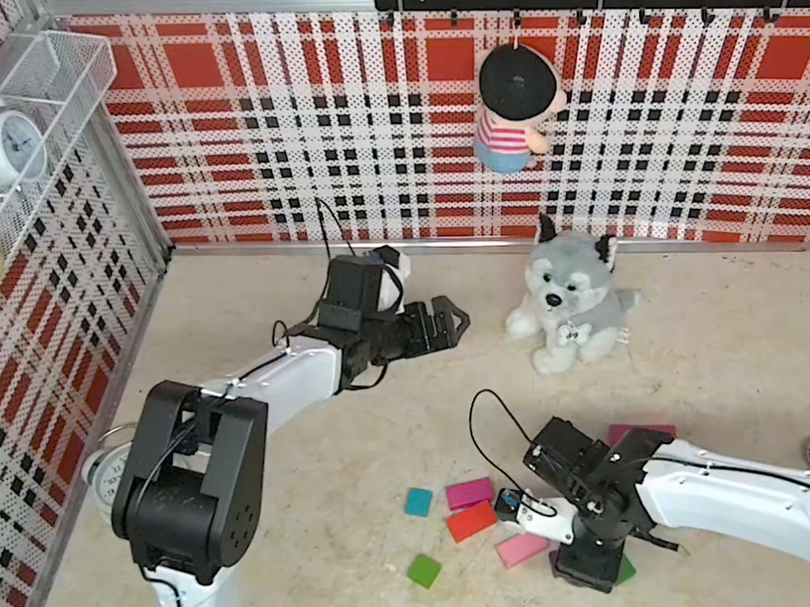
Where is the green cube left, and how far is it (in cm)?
(426, 572), 88.4 cm
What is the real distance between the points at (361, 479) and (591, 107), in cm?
64.6
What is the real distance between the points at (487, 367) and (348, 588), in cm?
38.2
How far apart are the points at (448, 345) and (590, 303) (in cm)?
21.1
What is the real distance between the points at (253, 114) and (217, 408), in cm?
65.2
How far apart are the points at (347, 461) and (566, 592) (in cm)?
33.8
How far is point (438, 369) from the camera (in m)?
1.08
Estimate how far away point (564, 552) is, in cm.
77.9
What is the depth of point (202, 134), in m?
1.10
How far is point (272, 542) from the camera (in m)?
0.92
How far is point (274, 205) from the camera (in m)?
1.23
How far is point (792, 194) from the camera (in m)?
1.21
